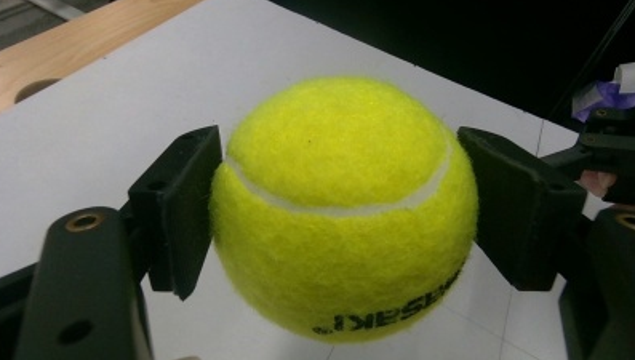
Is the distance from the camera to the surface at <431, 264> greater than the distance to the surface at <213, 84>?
No.
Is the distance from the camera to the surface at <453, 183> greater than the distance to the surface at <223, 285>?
No.
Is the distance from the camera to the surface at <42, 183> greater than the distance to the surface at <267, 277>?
Yes.
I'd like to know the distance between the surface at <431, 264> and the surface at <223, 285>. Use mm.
Roughly 177 millimetres.
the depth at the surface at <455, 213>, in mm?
Roughly 64 millimetres.
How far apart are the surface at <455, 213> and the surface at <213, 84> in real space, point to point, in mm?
Roughly 301 millimetres.
